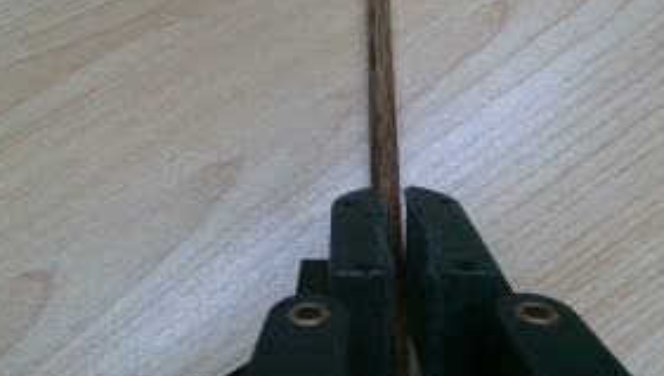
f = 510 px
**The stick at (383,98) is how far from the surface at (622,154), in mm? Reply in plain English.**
The surface at (622,154) and the stick at (383,98) sit about 58 millimeters from each other.

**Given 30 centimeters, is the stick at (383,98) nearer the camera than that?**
yes

